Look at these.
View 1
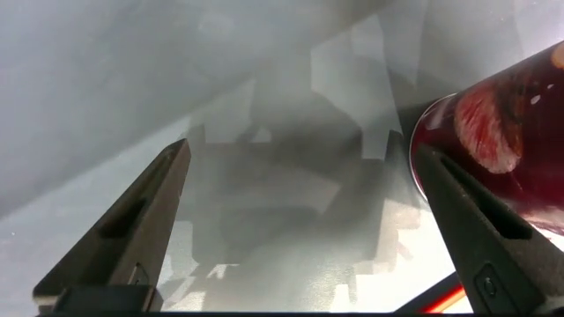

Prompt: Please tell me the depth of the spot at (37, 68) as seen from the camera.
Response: 6 inches

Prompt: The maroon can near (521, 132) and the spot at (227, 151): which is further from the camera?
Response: the spot at (227, 151)

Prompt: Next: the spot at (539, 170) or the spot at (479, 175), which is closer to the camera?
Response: the spot at (539, 170)

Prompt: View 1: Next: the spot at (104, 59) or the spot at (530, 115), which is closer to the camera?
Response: the spot at (530, 115)

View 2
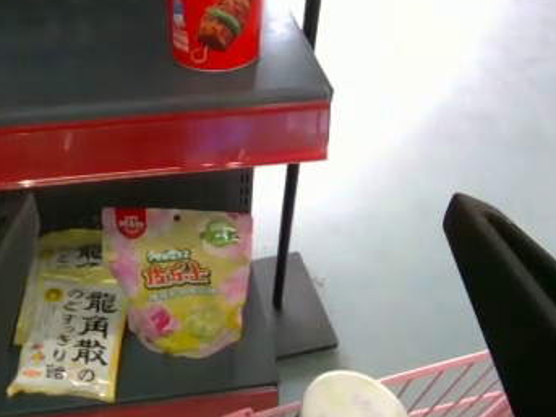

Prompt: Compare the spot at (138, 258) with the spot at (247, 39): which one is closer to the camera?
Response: the spot at (247, 39)

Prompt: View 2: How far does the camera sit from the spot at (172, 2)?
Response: 14 inches

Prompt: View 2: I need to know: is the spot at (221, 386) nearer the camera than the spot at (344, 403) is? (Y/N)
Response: N

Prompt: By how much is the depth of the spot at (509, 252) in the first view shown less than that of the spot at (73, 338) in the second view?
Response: 23 inches

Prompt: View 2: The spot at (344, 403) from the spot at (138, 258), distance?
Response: 13 inches

